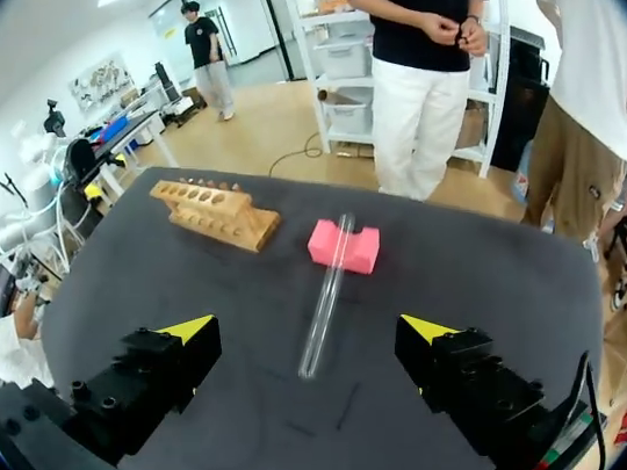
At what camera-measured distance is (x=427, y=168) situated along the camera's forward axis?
99.4cm

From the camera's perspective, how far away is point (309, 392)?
0.738 feet

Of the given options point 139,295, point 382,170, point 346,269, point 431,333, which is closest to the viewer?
point 431,333

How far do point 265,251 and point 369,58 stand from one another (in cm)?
131.9

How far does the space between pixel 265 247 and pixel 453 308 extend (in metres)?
0.27

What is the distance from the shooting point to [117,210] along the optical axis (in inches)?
21.51

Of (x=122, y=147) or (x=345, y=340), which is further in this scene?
(x=122, y=147)

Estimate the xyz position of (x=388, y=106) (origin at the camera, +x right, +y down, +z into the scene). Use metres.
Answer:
(0.262, -0.453, 0.750)

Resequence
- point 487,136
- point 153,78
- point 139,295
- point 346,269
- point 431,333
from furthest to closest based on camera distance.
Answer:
1. point 153,78
2. point 487,136
3. point 139,295
4. point 346,269
5. point 431,333

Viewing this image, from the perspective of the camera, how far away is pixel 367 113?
1.42 metres

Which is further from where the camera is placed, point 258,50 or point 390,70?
point 258,50

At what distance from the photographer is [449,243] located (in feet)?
0.98

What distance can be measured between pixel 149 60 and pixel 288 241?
16.503 ft

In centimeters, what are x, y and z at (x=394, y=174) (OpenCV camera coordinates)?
(34.4, -25.8, 98.9)

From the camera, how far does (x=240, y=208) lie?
0.971 ft

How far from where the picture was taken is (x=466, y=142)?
123.9 centimetres

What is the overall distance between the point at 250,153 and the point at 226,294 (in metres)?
1.91

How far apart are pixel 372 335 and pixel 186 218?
14.78 inches

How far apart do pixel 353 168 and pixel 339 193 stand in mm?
1266

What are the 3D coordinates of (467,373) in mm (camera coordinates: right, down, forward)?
(45, 40, 53)

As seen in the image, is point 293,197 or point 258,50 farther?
point 258,50

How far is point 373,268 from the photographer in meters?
0.30

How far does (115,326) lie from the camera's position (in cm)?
31.5
